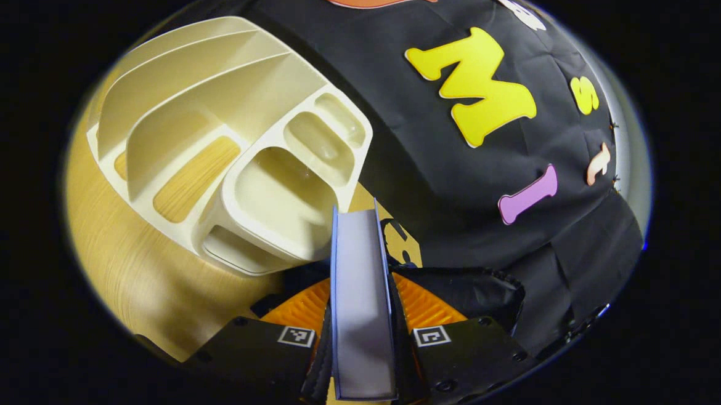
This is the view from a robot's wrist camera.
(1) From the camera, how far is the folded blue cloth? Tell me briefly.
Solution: The camera can't see the folded blue cloth from here.
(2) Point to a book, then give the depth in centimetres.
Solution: x=362, y=294, 11.2 centimeters
